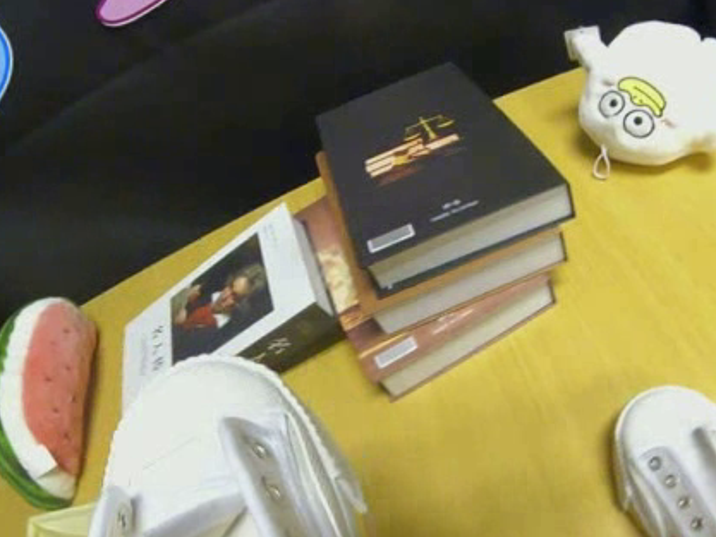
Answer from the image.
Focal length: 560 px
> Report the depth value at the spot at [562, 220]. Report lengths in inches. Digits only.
16
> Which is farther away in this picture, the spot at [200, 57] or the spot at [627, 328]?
spot at [200, 57]
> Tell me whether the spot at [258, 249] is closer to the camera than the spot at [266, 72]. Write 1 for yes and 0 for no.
1
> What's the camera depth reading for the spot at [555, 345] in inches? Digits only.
17
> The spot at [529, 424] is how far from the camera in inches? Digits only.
15
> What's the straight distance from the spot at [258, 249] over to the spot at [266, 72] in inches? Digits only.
12
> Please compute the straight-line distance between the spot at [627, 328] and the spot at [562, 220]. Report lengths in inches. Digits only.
4
